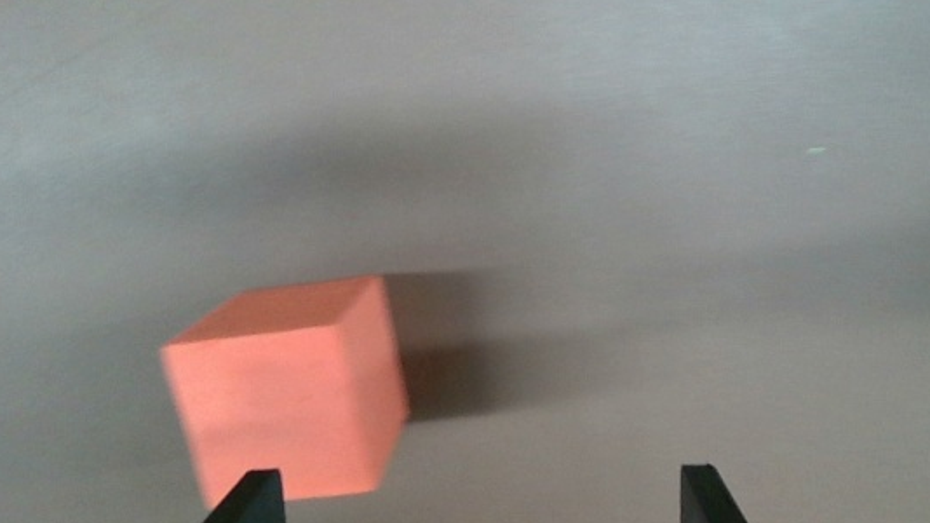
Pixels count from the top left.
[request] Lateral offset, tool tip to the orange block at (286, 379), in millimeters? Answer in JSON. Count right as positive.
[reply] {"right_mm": -68}
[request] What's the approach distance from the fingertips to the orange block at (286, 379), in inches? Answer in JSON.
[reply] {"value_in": 2.3}
